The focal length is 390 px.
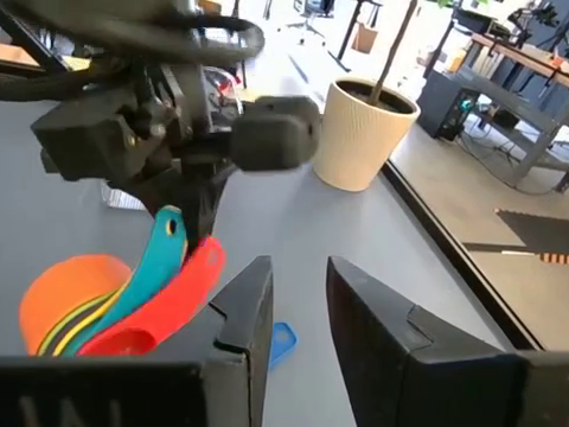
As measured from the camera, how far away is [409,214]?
24.52 inches

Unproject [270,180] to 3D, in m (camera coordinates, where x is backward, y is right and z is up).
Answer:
(-0.580, -0.021, 0.049)

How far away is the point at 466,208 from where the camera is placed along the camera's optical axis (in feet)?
11.046

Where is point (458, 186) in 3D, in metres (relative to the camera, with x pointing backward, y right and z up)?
(-3.670, 1.630, 0.250)

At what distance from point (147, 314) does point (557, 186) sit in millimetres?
5281

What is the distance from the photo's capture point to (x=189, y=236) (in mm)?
262

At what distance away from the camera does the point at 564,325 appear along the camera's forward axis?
2.430 metres

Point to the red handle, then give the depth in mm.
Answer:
(200,272), 259 mm

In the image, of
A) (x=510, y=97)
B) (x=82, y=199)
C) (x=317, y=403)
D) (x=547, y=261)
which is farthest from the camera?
(x=510, y=97)

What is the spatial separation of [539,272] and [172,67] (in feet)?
10.903

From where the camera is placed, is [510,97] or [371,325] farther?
[510,97]

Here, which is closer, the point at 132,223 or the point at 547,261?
the point at 132,223

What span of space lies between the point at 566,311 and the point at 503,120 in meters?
3.145

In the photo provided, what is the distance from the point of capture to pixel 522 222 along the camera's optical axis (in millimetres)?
3437

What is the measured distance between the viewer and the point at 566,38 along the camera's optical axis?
167.50 inches

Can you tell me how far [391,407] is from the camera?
0.065 metres

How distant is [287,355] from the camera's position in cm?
33.6

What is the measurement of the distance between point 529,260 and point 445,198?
0.799 m
